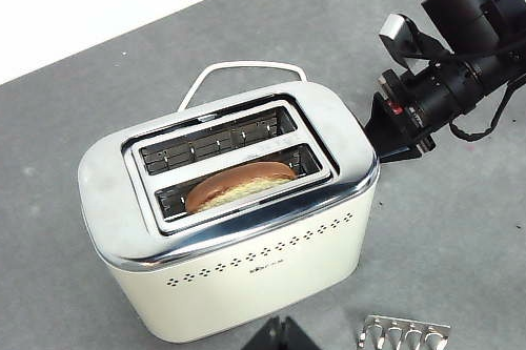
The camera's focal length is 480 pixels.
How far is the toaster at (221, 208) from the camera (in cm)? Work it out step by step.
True span ≈ 23.6 cm
Opposite edges: (102, 259), (370, 145)
Span in pixels = √((370 - 102)² + (259 - 145)²) = 291 px
Depth = focal length × true span / span in pixels = 480 × 23.6 / 291 = 38.9 cm
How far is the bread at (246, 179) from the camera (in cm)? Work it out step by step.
True span ≈ 8.9 cm
Opposite edges: (186, 199), (287, 166)
Span in pixels = √((287 - 186)² + (199 - 166)²) = 106 px
Depth = focal length × true span / span in pixels = 480 × 8.9 / 106 = 40.3 cm
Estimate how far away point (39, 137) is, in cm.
67.6
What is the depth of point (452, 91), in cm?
48.6
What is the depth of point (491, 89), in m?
0.49
